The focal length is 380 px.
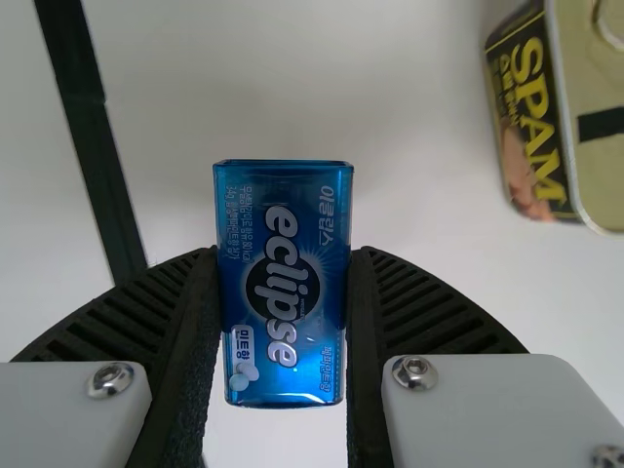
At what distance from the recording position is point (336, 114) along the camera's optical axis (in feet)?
0.585

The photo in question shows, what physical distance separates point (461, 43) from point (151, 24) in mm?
142

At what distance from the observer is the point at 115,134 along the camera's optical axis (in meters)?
0.174

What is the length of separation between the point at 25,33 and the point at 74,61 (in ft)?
0.076

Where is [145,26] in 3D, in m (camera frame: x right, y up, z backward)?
(-0.075, 0.092, -0.169)

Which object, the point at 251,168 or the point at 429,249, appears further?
the point at 429,249

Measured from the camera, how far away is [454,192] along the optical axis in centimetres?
18.5

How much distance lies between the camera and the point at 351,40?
0.175m

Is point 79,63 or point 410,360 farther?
point 79,63

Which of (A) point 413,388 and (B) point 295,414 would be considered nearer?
(A) point 413,388

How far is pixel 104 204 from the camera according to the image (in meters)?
0.177

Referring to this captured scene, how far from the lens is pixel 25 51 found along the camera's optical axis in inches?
6.62

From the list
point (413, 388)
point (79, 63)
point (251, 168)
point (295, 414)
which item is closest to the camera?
point (413, 388)

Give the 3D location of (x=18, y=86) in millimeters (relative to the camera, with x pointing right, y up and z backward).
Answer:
(-132, 66, -170)

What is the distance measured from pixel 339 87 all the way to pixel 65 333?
0.147m

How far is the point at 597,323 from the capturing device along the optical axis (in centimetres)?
19.8

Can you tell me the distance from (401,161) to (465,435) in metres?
0.145

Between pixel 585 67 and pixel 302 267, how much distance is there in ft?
0.412

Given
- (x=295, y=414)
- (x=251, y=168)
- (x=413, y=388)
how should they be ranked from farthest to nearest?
1. (x=295, y=414)
2. (x=251, y=168)
3. (x=413, y=388)

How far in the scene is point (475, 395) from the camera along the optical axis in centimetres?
5.8

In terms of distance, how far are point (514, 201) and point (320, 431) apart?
0.150 metres

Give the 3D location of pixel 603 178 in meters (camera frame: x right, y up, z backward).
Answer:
(0.108, 0.020, -0.141)

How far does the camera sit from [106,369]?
2.50 inches
